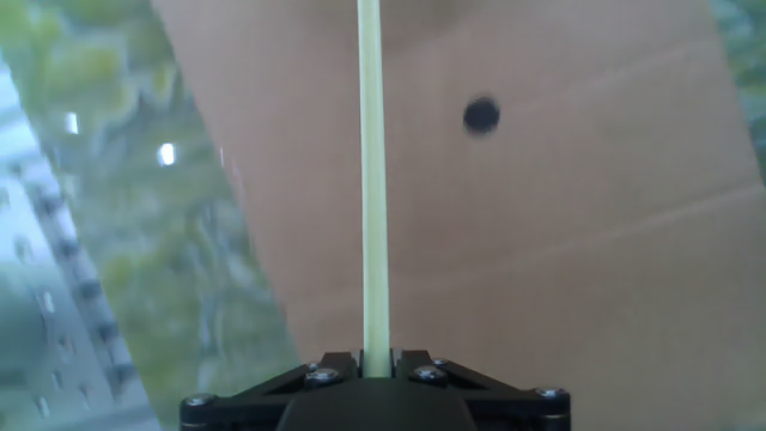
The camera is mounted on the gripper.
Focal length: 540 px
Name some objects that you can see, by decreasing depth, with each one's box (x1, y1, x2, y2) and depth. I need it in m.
1. perforated metal plate: [0, 66, 159, 431]; 0.457 m
2. brown cardboard sheet: [158, 0, 766, 430]; 0.394 m
3. black round object: [463, 97, 500, 135]; 0.391 m

